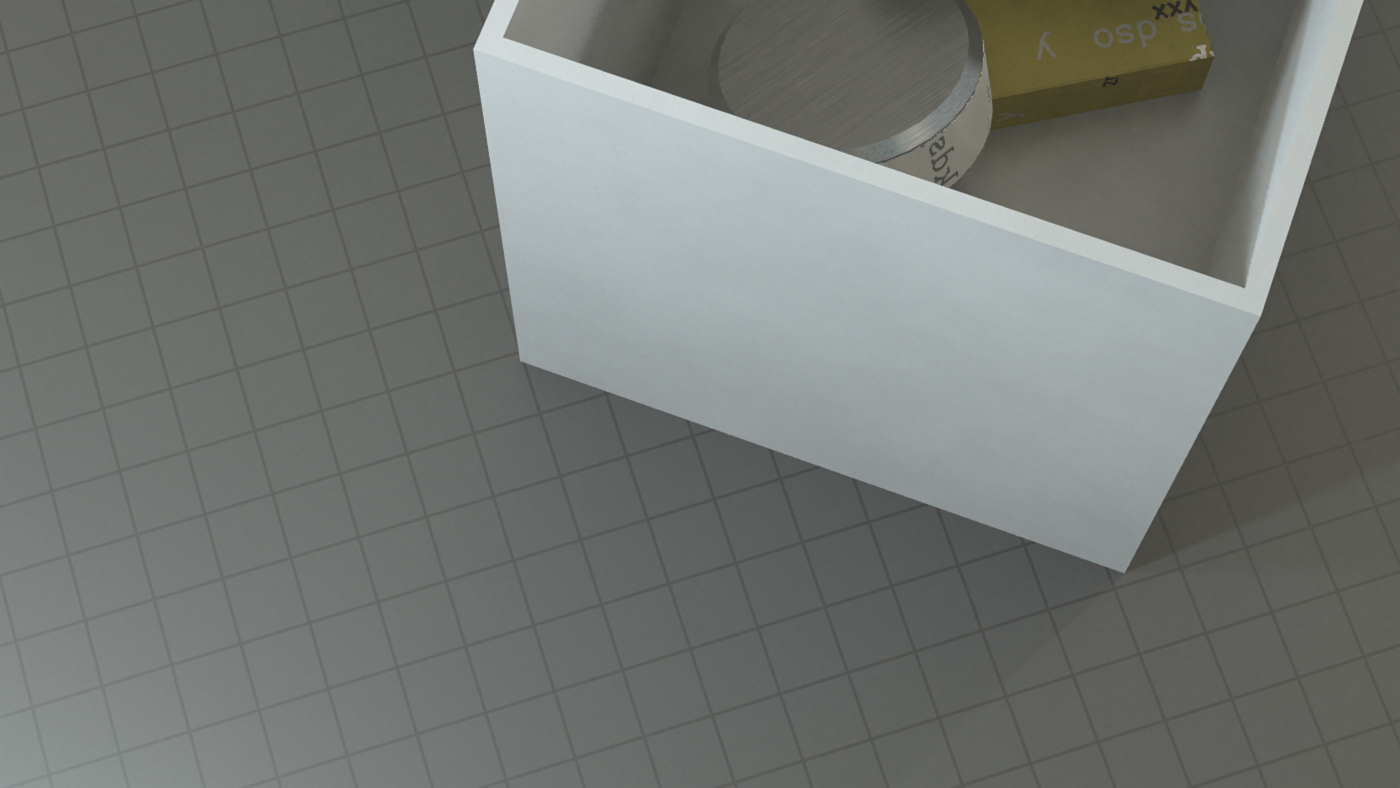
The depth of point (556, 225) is 0.79m.
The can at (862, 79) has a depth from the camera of 0.87m.
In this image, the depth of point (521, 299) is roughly 0.85m.
